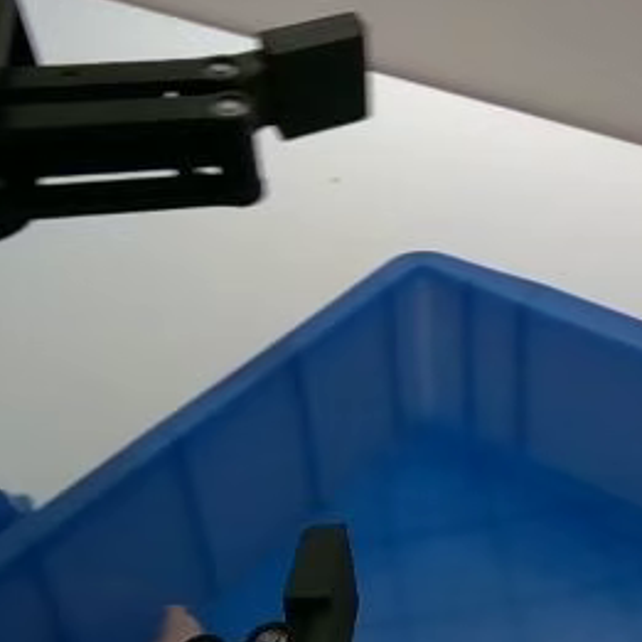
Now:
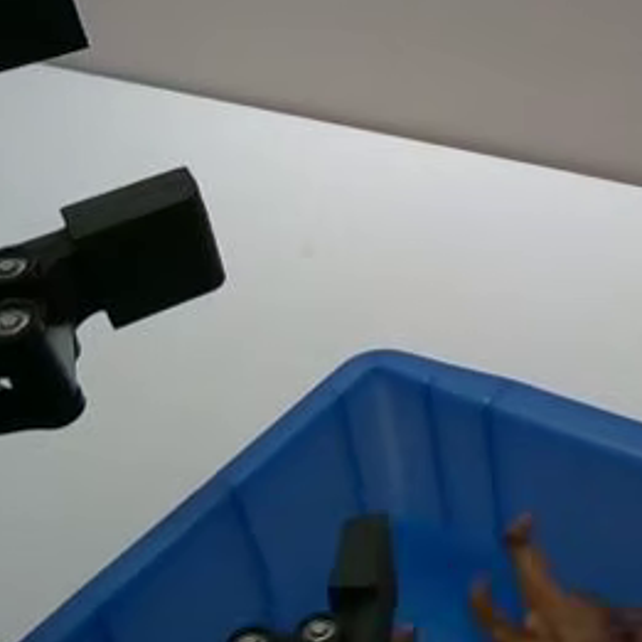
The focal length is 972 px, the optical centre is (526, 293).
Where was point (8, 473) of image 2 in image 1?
[54, 351]
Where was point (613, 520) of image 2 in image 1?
[627, 414]
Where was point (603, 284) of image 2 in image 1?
[615, 229]
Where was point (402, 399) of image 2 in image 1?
[442, 296]
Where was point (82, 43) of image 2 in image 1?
out of view
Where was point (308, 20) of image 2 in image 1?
out of view
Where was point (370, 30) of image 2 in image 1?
out of view
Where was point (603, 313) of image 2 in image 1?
[614, 254]
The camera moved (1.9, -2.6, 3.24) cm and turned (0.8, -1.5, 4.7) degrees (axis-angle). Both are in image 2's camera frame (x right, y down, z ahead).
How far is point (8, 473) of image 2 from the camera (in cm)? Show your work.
Match in image 1: (54, 351)
Lens distortion: small
Corrected for the turn = (54, 351) rotated by (-0.8, 1.5, -4.7) degrees = (91, 401)
Shift in x = 91 - 8 = 83 px
Pixels from centre = 91 - 526 = -435 px
Depth = (focal length * move right - pixels from centre * move ahead) / shift = (972 * 1.9 - (-435) * 3.24) / 83 = (1846.8 - (-1409.4)) / 83 = 3256.2 / 83 = 39.2 cm
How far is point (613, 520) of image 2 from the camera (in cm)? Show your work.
Match in image 1: (627, 414)
Lens distortion: small
Corrected for the turn = (627, 414) rotated by (-0.8, 1.5, -4.7) degrees = (663, 418)
Shift in y = 418 - 520 = -102 px
Pixels from centre = 418 - 293 = 125 px
Depth = (focal length * move down - pixels from centre * move ahead) / shift = (972 * (-2.6) - 125 * 3.24) / (-102) = (-2527.2 - 405) / (-102) = -2932.2 / (-102) = 28.7 cm
